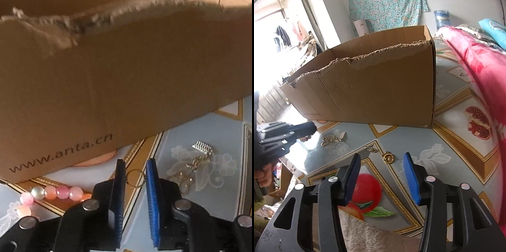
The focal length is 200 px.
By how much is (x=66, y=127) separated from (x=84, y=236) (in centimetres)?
6.7

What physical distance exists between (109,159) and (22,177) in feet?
0.228

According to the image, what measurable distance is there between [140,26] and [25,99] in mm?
64

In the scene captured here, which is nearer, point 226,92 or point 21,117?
point 21,117

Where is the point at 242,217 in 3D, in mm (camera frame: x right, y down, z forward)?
(47, 38, 68)

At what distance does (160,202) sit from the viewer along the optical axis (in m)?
0.085

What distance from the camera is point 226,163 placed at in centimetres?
15.4

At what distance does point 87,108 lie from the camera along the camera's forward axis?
11.2 centimetres

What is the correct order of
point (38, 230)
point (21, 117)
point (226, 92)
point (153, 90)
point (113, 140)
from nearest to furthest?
point (38, 230) → point (21, 117) → point (153, 90) → point (113, 140) → point (226, 92)

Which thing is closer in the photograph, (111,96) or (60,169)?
(111,96)

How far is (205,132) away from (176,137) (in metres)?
0.029

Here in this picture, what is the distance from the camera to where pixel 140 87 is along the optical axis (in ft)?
0.390

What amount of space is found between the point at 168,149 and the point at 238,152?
0.215ft

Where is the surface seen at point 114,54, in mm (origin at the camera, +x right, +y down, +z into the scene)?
(-6, -34, 91)

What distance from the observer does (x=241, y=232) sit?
60 mm

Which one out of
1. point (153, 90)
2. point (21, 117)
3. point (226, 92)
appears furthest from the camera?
point (226, 92)

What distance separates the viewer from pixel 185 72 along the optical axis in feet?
0.410

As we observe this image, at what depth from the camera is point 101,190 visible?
0.095m

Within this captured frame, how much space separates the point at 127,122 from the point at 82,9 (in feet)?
0.718

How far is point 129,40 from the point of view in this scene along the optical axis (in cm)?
8.8

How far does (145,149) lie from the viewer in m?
0.163

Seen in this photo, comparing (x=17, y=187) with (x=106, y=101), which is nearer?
(x=106, y=101)

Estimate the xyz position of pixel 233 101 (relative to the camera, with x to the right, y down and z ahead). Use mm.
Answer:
(116, -26, 198)
